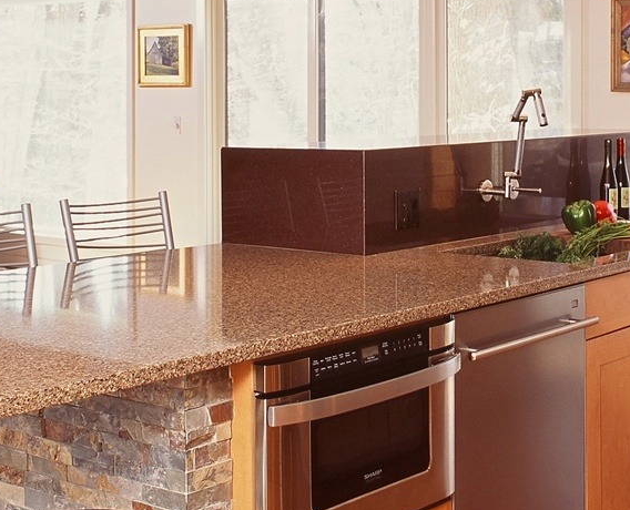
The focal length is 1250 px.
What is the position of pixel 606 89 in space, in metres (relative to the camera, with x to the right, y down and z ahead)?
(1.65, -0.94, 6.97)

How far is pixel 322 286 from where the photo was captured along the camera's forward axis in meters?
3.01

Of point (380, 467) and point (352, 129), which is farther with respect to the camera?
point (352, 129)

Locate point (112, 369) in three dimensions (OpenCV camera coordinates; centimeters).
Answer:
(-33, 19, 209)

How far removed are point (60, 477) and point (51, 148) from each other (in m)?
8.27

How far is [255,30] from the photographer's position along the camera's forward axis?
888cm

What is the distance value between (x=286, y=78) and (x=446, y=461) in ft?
20.4

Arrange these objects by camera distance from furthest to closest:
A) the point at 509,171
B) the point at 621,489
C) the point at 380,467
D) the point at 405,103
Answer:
the point at 405,103, the point at 509,171, the point at 621,489, the point at 380,467

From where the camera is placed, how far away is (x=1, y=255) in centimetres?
1006

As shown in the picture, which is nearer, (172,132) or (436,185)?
(436,185)

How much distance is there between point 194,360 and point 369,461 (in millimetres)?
585

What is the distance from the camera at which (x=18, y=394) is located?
6.39 ft

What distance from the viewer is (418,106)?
7.99 meters

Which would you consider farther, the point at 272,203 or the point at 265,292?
the point at 272,203

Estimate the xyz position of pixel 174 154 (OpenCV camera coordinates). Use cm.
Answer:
(-103, -74, 931)

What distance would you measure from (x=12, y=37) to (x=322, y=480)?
352 inches

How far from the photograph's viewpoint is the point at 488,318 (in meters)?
2.89

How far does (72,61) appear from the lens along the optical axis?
10.2 m

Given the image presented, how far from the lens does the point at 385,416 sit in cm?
263

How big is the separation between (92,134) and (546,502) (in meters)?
7.56

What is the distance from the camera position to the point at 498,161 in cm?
407

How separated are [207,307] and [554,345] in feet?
3.01

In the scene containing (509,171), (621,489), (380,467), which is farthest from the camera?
(509,171)
